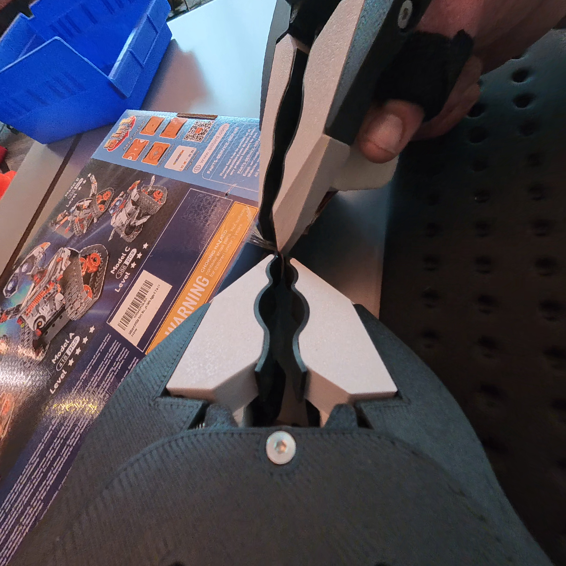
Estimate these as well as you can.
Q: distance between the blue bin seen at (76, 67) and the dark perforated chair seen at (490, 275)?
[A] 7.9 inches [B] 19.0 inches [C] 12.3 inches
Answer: [B] 19.0 inches
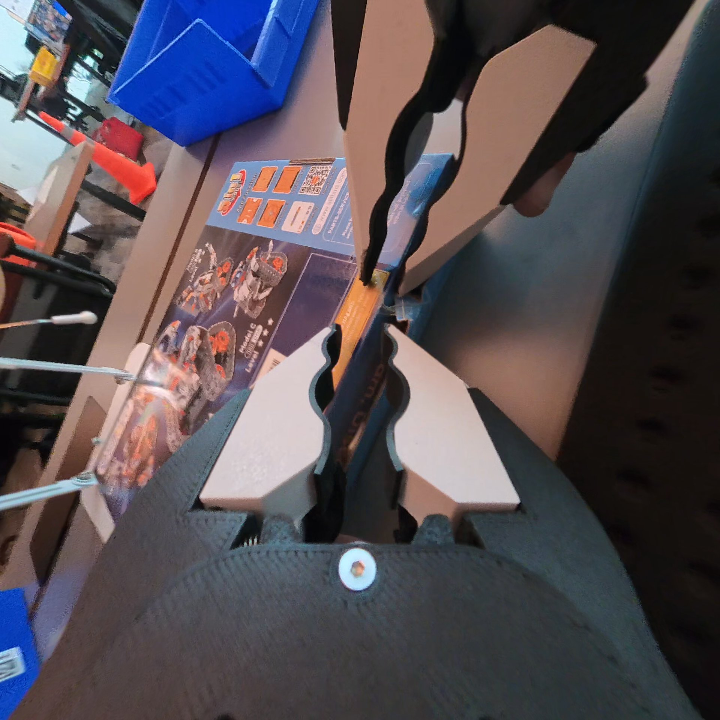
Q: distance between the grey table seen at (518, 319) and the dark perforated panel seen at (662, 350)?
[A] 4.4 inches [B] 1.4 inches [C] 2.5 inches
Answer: [C] 2.5 inches
